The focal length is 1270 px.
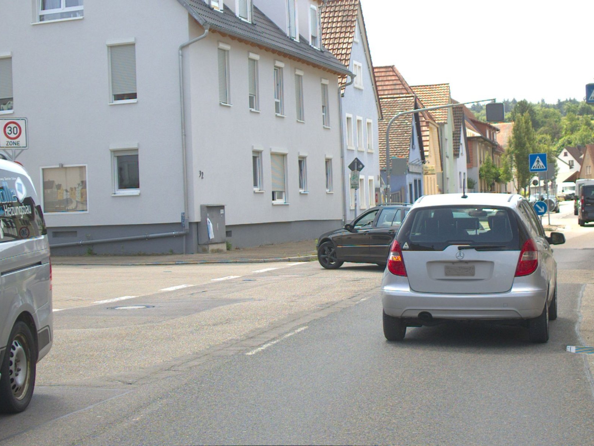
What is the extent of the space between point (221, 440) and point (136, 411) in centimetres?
123

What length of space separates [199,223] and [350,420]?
88.7ft

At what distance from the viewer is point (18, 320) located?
8718 mm

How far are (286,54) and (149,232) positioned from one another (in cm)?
889

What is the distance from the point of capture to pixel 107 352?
12882 millimetres

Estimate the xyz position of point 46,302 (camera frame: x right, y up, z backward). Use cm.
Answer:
(-184, -58, -927)

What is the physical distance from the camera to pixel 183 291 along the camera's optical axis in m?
22.6

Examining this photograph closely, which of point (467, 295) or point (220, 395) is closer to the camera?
point (220, 395)

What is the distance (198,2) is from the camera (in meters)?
36.0

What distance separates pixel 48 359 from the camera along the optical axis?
9532 mm

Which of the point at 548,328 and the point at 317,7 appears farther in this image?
the point at 317,7

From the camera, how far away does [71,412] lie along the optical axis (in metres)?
9.22

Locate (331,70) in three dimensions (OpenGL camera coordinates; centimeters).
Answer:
(129, 569, -4788)

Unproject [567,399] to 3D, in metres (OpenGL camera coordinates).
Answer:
(2.12, -1.37, -9.99)

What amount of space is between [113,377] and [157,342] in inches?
110

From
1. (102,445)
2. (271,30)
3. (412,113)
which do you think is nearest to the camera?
(102,445)

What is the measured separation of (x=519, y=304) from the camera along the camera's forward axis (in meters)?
12.9

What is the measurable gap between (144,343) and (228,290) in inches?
344

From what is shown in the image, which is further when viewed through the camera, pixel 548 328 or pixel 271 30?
pixel 271 30

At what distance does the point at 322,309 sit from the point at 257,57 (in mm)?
23117

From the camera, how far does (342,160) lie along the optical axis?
49.5 metres

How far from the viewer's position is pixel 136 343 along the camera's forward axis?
13722mm

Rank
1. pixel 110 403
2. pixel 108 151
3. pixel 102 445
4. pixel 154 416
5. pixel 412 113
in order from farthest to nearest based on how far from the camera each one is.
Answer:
pixel 412 113, pixel 108 151, pixel 110 403, pixel 154 416, pixel 102 445
